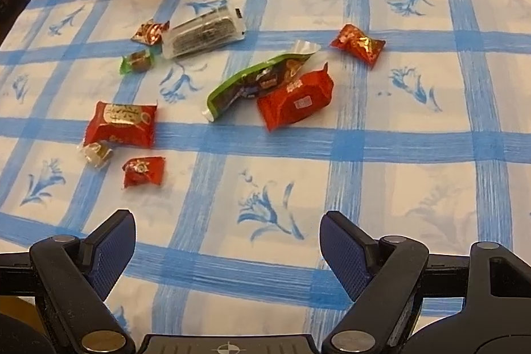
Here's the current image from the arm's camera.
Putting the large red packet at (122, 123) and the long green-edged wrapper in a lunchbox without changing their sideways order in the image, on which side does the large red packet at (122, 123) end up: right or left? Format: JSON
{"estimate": "left"}
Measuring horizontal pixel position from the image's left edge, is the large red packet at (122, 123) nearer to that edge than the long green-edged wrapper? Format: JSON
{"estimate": "yes"}
